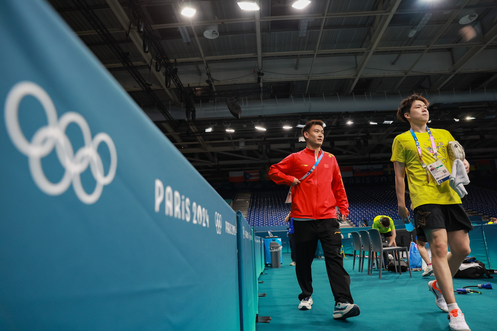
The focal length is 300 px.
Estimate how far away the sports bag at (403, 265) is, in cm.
528.1
